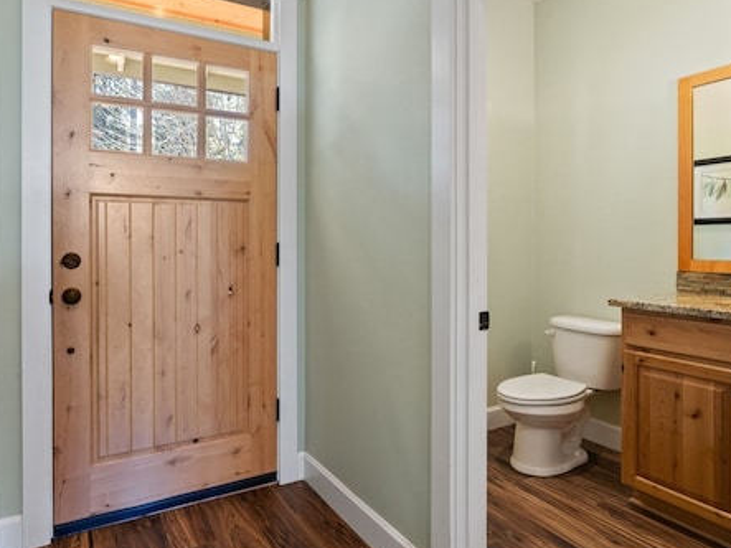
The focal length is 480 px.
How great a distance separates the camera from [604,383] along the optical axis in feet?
8.74

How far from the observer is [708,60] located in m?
2.33

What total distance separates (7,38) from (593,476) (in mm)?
3264

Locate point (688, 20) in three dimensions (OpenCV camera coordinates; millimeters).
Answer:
(1604, -1264, 2389)

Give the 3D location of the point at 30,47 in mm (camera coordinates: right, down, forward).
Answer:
(-1294, -877, 1754)

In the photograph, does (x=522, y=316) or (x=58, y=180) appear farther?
(x=522, y=316)

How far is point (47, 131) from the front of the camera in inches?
70.7

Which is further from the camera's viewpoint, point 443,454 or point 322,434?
point 322,434

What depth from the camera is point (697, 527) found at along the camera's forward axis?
2015 mm

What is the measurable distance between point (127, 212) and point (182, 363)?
2.32ft

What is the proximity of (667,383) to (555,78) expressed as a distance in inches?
77.7

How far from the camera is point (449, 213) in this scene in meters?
1.45

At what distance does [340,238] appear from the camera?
2.10 meters

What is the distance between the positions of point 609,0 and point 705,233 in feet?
4.70

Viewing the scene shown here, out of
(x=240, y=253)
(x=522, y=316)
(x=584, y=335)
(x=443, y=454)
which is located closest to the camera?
(x=443, y=454)

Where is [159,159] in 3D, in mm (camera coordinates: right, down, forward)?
(-901, -502, 2027)

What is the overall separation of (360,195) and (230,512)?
1.48 m

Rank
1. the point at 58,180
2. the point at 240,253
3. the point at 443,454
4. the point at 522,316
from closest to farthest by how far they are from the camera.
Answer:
1. the point at 443,454
2. the point at 58,180
3. the point at 240,253
4. the point at 522,316

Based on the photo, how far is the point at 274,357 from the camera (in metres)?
2.37

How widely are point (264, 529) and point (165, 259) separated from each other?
1.20 metres

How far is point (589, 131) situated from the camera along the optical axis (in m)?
2.87

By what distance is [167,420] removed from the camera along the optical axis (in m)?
2.11
